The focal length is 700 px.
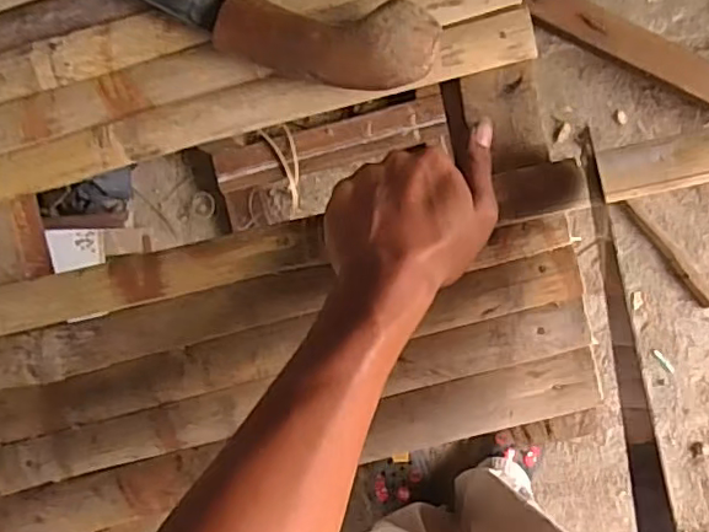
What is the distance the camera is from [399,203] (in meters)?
0.410

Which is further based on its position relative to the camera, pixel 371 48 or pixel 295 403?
pixel 371 48

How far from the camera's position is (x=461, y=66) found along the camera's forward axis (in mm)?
443

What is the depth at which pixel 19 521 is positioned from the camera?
0.464m

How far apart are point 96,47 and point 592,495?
1.052 m

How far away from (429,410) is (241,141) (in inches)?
32.06

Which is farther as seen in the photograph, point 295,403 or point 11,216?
point 11,216

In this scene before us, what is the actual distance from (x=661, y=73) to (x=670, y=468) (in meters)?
0.661

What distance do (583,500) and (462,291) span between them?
88.1cm

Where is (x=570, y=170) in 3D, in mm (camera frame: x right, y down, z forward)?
(136, -58, 434)

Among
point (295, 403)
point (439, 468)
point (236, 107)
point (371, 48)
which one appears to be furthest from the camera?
point (439, 468)

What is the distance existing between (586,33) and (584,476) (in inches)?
28.74

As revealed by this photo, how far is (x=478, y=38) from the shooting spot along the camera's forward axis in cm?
44.1

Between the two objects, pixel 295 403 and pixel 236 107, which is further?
pixel 236 107

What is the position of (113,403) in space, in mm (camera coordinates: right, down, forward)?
(-158, 93, 465)

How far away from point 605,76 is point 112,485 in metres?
1.019

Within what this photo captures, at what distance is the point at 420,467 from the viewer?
1163 millimetres

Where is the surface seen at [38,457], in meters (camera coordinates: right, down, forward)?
(-0.210, 0.130, 0.471)

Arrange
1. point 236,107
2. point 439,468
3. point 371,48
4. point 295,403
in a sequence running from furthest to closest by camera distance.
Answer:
point 439,468 > point 236,107 > point 371,48 > point 295,403

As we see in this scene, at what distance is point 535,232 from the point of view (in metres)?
0.437

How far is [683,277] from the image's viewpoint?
1143mm

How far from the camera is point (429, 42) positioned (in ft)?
1.358

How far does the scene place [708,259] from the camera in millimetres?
1153
